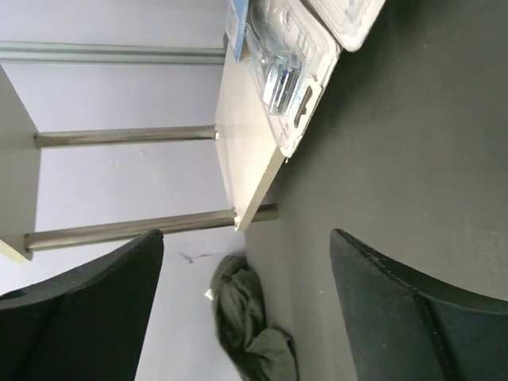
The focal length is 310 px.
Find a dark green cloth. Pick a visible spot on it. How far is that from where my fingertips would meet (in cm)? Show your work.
Where the fingertips would meet: pixel (246, 235), depth ≈ 14.9 cm
Dark green cloth: pixel (259, 349), depth ≈ 55.1 cm
Forward = object depth − fingertip depth = 55.1 − 14.9 = 40.2 cm
Right of the fingertips ≈ 1.4 cm
Down from the fingertips ≈ 25.9 cm
Total distance = √(forward² + right² + down²) = √(40.2² + 1.4² + 25.9²) = 47.8 cm
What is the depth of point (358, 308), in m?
0.11
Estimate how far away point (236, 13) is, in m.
0.30
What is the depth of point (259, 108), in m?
0.32
